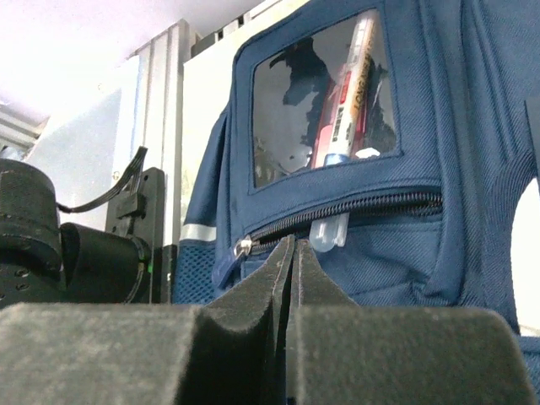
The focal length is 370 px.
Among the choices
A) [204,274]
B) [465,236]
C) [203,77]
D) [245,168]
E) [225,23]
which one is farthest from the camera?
[225,23]

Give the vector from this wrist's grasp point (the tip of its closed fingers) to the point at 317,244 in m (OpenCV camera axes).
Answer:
(0.011, 0.001, 0.013)

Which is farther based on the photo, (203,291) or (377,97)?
(203,291)

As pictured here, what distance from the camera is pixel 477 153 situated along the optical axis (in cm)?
14.4

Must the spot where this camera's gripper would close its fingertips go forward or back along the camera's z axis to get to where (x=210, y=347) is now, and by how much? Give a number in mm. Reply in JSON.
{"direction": "back", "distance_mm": 109}

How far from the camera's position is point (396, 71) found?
162 millimetres

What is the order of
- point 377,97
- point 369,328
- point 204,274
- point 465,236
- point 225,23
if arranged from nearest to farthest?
point 369,328
point 465,236
point 377,97
point 204,274
point 225,23

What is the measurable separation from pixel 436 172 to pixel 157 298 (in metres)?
0.243

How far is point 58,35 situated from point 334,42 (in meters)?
0.408

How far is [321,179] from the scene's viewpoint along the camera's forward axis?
16.4cm

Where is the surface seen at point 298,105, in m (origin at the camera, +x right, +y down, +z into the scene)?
(0.015, -0.051, 0.194)

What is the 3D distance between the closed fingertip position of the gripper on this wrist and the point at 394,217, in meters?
0.044

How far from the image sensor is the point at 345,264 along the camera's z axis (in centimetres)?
16.4

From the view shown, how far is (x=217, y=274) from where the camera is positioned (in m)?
0.209

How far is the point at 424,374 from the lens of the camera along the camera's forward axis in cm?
2.9

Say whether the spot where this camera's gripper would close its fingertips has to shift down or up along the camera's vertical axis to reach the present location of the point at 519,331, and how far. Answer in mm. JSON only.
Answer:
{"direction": "down", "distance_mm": 29}

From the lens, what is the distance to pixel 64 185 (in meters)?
0.470

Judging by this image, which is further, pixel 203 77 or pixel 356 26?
pixel 203 77

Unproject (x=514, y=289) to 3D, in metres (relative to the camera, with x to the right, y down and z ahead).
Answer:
(0.089, 0.032, 0.125)

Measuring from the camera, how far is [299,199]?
6.57 inches

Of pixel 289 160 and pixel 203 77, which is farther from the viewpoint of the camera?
pixel 203 77

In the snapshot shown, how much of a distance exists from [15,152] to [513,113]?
664mm

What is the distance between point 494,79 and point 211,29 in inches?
15.31

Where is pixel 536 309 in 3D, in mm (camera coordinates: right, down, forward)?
(94, 38, 120)

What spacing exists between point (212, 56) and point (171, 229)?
18.8cm

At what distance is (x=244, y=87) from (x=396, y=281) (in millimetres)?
141

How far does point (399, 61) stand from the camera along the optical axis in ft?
0.535
